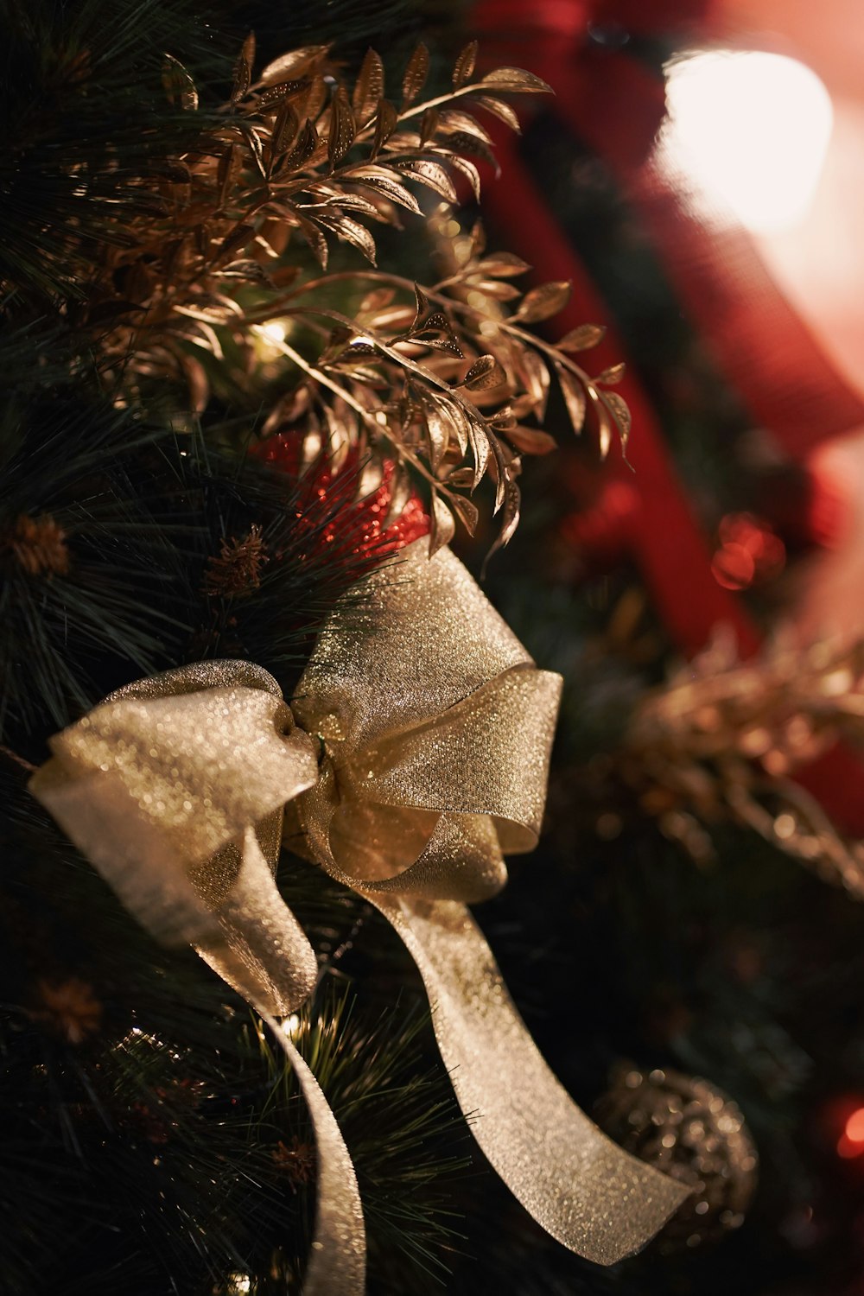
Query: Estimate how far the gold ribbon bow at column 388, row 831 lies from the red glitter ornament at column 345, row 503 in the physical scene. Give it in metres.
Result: 0.112 m
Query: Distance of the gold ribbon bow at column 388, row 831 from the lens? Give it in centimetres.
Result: 48.5 cm
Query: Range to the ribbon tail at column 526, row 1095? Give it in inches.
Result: 19.8 in
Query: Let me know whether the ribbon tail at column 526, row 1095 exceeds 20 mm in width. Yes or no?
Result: yes
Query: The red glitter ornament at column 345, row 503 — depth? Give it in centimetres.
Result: 47.2 cm
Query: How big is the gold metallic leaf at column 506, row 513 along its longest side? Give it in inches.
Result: 1.2 in
